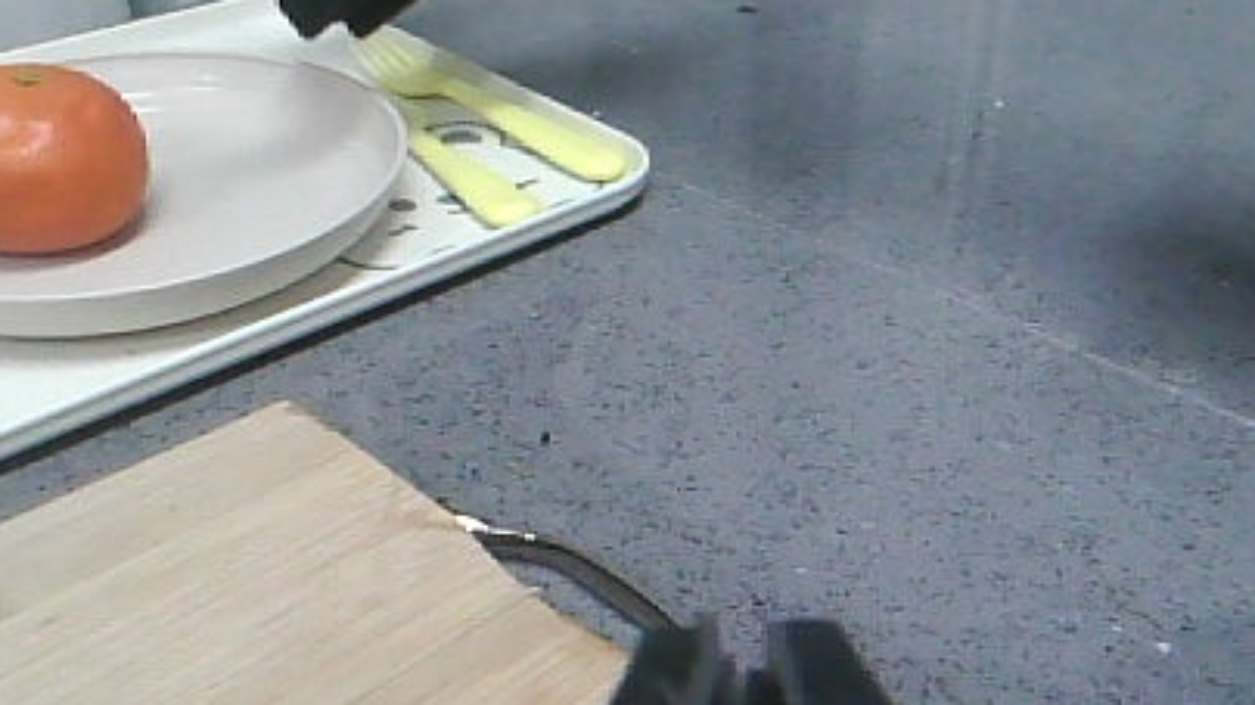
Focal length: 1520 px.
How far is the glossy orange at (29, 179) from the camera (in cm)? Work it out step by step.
True size: about 6.3 cm
Edge pixels: (29, 63), (29, 253)
Size in the image = 253 - 63 = 190 px
Distance = focal length * true size / size in the image = 1520 * 6.3 / 190 = 50.4 cm
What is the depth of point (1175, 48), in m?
0.74
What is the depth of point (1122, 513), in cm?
42.8
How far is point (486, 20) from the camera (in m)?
0.74
